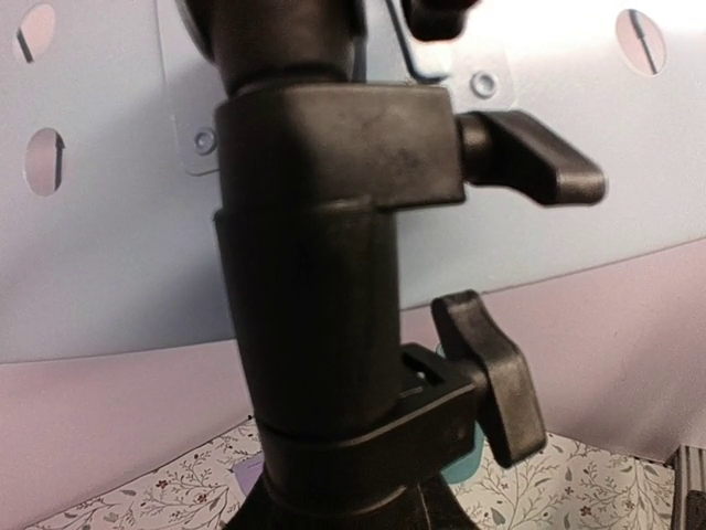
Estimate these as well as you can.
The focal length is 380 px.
<question>Given 85 centimetres, is the spot at pixel [78, 406] nearer the camera than that? Yes or no?</question>
<answer>yes</answer>
<question>Of the spot at pixel [166, 383] and the spot at pixel [55, 369], is the latter farther from the camera? Yes or no?</question>
<answer>no</answer>
<question>Tell me the distance from the viewpoint to the spot at pixel [651, 322]. (in centimeters)</question>
<answer>45.4 centimetres</answer>
<question>Give me the depth of the spot at pixel [183, 475]. (in centimeters)</question>
<answer>48.8 centimetres</answer>
